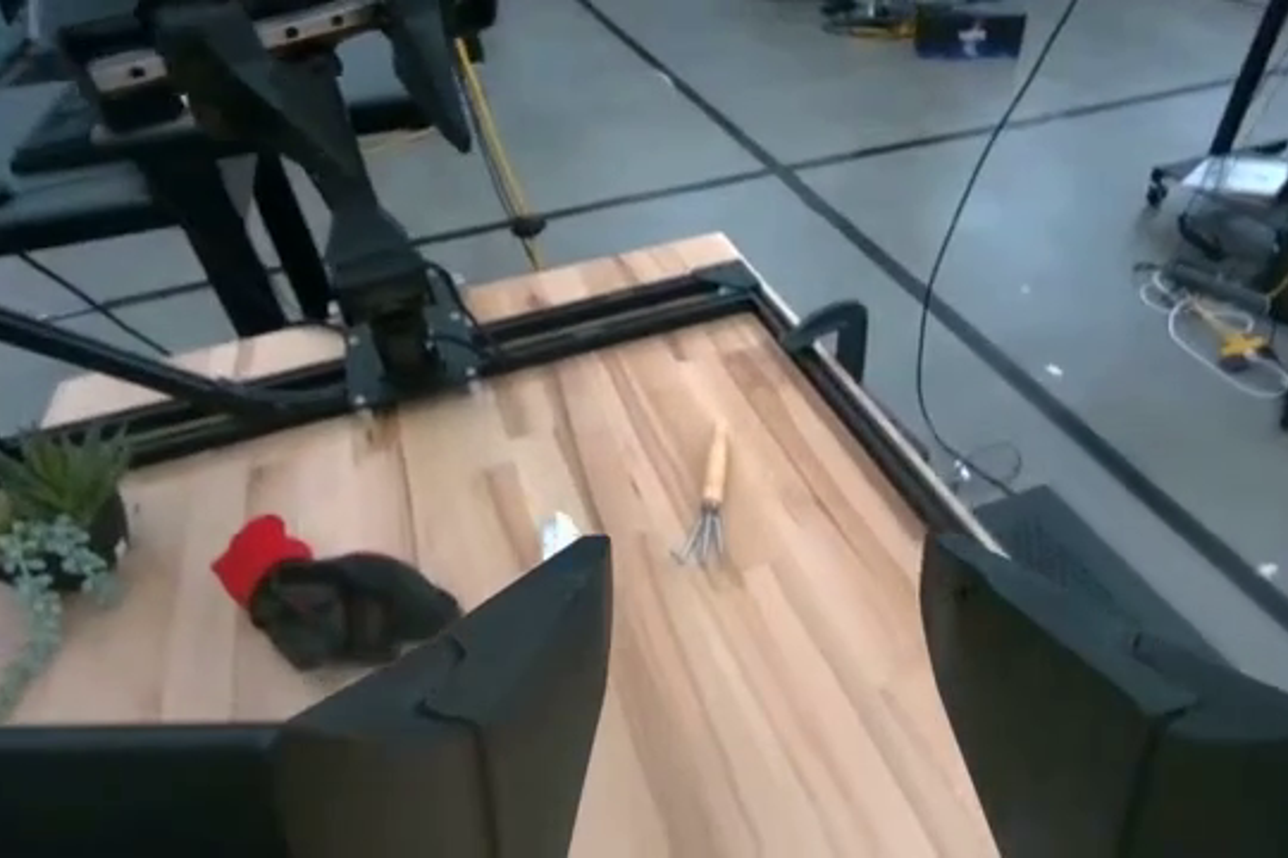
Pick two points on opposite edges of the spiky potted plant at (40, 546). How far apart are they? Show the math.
Real size ≈ 17.3 cm
Edge pixels: (40, 437), (40, 673)
Size in the image = 673 - 437 = 236 px
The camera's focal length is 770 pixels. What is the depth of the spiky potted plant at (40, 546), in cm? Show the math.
Distance from the camera = focal length * real size / size in the image = 770 * 17.3 / 236 = 56.4 cm
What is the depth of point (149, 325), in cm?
251.9
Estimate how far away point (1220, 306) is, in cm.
229.0
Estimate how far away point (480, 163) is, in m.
3.314
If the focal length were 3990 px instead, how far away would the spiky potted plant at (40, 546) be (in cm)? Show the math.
Distance from the camera = focal length * real size / size in the image = 3990 * 17.3 / 236 = 292.5 cm
